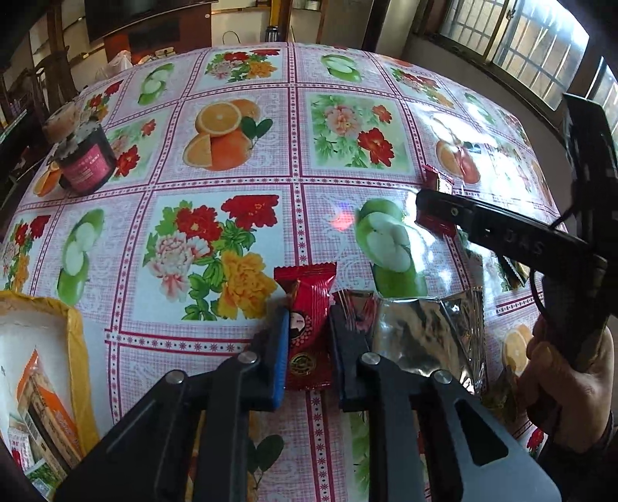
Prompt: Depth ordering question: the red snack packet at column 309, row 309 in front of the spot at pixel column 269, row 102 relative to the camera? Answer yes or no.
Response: Yes

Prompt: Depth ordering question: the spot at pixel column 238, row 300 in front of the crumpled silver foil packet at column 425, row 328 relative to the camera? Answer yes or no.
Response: No

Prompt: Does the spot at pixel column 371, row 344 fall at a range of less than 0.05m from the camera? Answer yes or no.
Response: No

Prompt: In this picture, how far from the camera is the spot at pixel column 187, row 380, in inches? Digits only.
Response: 2.5

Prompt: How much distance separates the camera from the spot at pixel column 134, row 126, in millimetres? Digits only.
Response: 185

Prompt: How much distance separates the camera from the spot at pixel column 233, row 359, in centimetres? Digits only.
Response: 7.6

